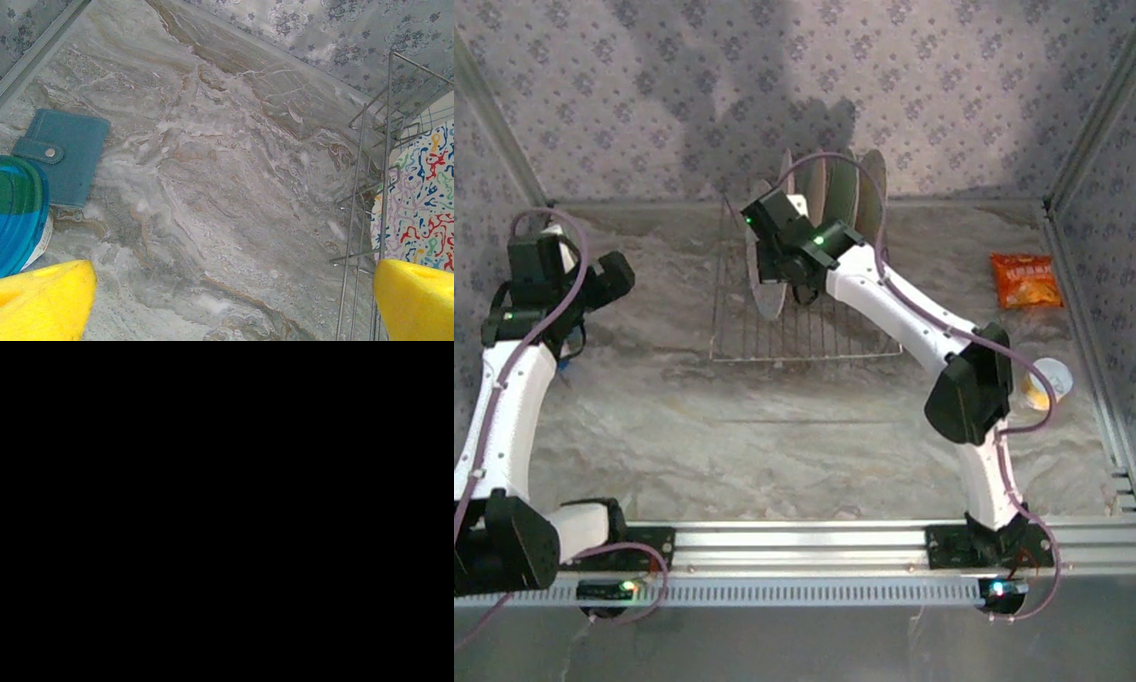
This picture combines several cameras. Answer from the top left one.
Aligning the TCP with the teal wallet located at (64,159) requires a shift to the left.
